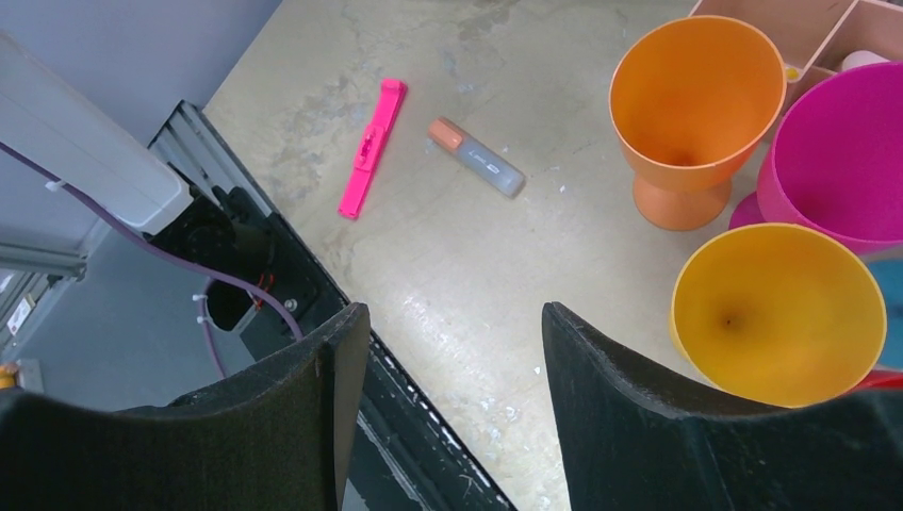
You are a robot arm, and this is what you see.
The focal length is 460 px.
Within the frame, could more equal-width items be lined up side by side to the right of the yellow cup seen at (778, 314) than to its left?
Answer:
no
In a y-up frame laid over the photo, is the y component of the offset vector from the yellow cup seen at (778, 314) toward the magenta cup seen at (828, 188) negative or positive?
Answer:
positive
